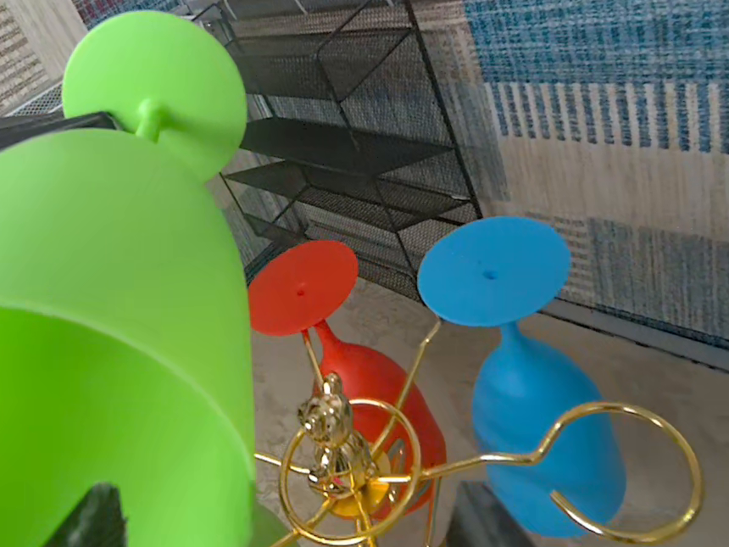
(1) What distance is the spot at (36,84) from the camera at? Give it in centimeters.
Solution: I'd say 66.6 centimeters.
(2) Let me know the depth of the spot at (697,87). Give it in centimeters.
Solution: 47.2 centimeters from the camera.
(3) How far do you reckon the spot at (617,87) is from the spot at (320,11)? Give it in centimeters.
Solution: Just about 29.9 centimeters.
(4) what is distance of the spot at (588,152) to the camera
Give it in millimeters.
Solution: Its depth is about 574 millimeters.
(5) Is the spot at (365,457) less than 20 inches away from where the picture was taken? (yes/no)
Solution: yes
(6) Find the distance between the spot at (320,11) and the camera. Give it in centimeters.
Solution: 59.5 centimeters from the camera.
